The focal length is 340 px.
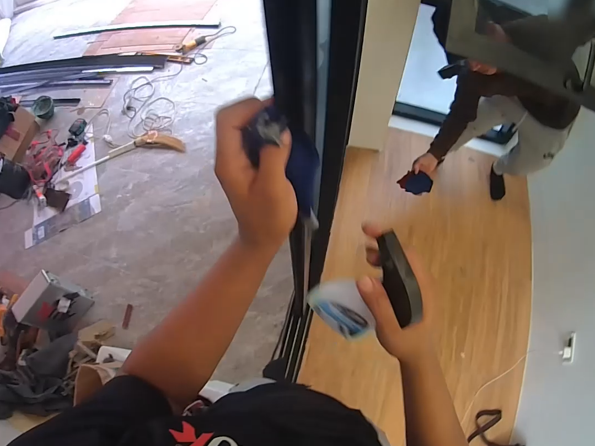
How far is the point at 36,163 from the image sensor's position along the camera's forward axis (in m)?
1.873

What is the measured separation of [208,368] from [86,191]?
6.618 feet

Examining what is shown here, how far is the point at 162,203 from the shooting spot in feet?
6.080

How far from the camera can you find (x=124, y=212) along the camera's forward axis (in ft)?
6.017

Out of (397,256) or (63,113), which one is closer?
(397,256)

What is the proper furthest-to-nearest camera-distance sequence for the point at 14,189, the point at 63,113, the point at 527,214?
1. the point at 63,113
2. the point at 14,189
3. the point at 527,214

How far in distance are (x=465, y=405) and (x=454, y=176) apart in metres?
1.176

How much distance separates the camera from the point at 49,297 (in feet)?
4.172

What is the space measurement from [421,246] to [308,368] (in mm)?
777

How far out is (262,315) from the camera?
5.149 ft

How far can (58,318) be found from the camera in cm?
138.0

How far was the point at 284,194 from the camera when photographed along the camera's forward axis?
0.280m

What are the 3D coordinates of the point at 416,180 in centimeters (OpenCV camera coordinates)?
(50.1, -17.8, 136.2)

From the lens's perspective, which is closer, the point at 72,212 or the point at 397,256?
the point at 397,256

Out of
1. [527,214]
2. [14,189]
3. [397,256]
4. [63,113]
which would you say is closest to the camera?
[397,256]

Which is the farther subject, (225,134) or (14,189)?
(14,189)

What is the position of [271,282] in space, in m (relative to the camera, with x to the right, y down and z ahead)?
(-0.126, 0.287, 1.630)

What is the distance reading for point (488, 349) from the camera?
135.4 centimetres

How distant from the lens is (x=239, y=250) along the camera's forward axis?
0.316m

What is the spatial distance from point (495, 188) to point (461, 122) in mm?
622

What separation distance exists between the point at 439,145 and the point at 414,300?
3.940 feet

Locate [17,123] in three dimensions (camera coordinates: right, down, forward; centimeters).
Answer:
(-210.2, -77.3, 184.6)

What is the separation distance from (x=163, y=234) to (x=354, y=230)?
101.5 centimetres
